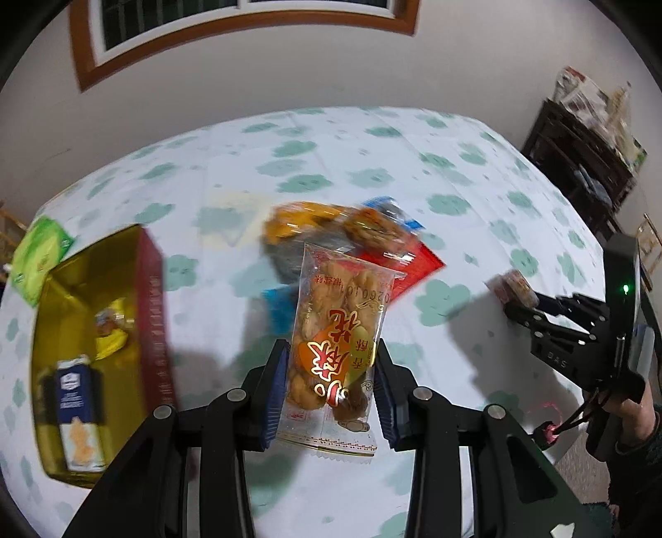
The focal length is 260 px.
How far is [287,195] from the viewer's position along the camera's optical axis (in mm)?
292

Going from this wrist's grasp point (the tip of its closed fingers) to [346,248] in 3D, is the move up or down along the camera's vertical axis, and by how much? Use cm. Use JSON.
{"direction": "up", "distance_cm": 6.3}

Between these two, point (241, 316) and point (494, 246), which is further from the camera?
point (494, 246)

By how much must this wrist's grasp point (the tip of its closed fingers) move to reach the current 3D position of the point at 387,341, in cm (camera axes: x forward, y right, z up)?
(7.4, 4.8, -1.5)

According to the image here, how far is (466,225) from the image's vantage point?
0.288 meters

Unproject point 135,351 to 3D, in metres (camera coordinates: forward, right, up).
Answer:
(0.134, -0.134, -0.048)

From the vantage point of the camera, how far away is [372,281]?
11.7cm

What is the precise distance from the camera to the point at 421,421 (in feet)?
0.222

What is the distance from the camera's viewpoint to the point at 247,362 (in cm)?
18.8

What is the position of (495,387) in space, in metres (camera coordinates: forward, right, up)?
(0.182, 0.151, -0.097)

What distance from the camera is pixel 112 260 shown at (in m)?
0.209

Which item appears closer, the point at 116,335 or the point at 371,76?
the point at 116,335

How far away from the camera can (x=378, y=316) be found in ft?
0.358

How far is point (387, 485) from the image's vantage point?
5.55 inches

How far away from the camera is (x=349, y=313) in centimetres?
10.9

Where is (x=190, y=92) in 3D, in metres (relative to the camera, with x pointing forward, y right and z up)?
(0.726, -0.582, 0.786)

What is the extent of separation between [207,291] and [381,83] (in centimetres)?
129.9

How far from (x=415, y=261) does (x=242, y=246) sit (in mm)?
171

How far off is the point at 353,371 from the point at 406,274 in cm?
14.6

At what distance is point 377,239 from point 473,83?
1660 mm

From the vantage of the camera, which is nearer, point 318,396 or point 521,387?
point 318,396

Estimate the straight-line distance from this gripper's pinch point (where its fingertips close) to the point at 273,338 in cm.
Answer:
8.4

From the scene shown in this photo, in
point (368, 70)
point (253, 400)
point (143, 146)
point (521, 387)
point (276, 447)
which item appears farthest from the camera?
point (368, 70)

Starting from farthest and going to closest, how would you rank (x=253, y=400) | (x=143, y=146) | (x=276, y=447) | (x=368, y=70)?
(x=368, y=70) → (x=143, y=146) → (x=276, y=447) → (x=253, y=400)

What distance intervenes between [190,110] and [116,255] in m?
0.983

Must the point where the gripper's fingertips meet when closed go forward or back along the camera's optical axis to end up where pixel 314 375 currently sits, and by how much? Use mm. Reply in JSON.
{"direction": "back", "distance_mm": 31}

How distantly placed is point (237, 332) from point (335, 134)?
362 mm
